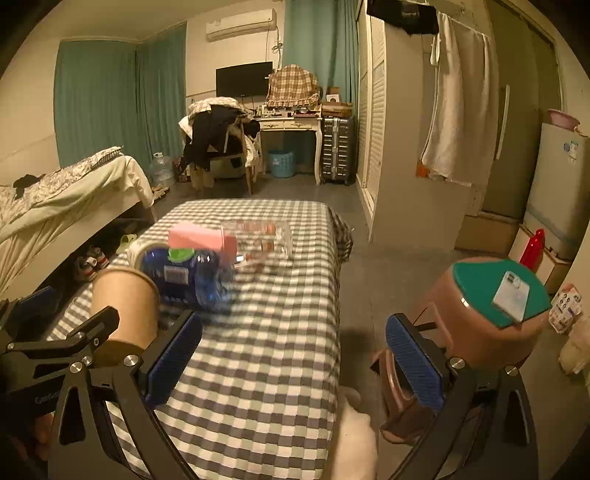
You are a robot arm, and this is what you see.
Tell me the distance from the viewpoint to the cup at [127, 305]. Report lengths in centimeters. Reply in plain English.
Relative to the camera, the cup at [127, 305] sits at a depth of 16.1 centimeters.

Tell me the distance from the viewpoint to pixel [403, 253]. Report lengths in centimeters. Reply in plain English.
Relative to the camera, pixel [403, 253] sits at a depth of 124.4 centimeters.

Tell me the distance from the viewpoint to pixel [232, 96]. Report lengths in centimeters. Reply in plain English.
Relative to the camera, pixel [232, 96] sits at a depth of 224.4 centimeters.

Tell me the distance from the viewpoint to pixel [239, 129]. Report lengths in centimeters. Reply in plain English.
Relative to the camera, pixel [239, 129] sits at a depth of 166.9 centimeters.

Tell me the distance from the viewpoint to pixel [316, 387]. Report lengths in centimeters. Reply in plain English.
Relative to the camera, pixel [316, 387] sits at a depth of 17.0 centimeters.

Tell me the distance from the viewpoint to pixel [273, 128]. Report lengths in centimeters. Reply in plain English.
Relative to the camera, pixel [273, 128] sits at a depth of 206.8 centimeters.

